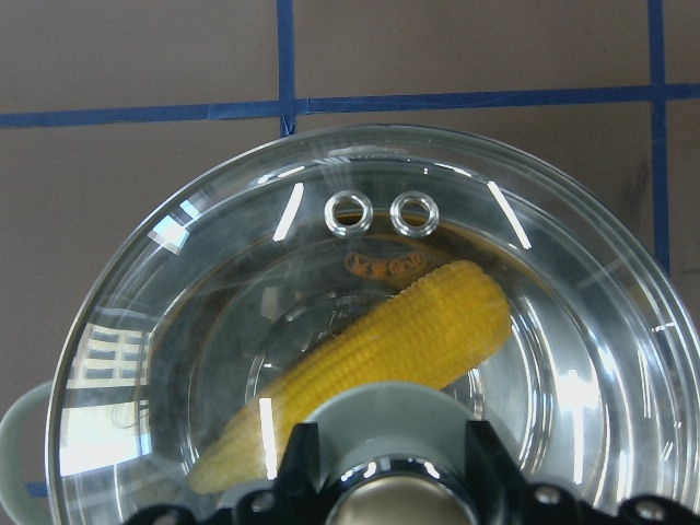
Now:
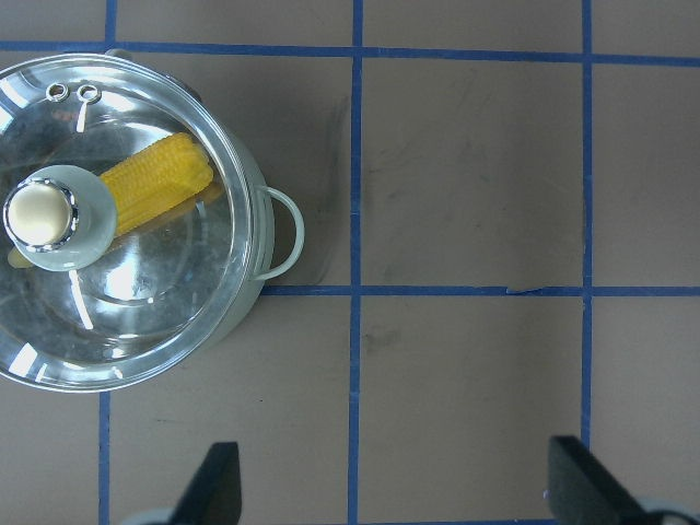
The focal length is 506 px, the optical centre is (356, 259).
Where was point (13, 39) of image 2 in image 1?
[139, 105]
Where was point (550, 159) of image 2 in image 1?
out of view
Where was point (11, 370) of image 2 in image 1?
out of view
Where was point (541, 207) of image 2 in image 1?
out of view
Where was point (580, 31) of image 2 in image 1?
out of view
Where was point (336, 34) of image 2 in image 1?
[627, 67]
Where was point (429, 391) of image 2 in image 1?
out of view
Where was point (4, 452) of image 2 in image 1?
out of view
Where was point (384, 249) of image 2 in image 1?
out of view
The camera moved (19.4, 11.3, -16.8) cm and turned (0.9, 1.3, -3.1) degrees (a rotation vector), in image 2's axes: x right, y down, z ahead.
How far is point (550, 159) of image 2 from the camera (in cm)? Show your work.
In image 1: out of view, so can't triangulate
Depth by eye ~ 51.2 cm
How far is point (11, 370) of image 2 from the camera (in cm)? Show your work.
In image 1: out of view, so can't triangulate
Depth by eye ~ 36.3 cm
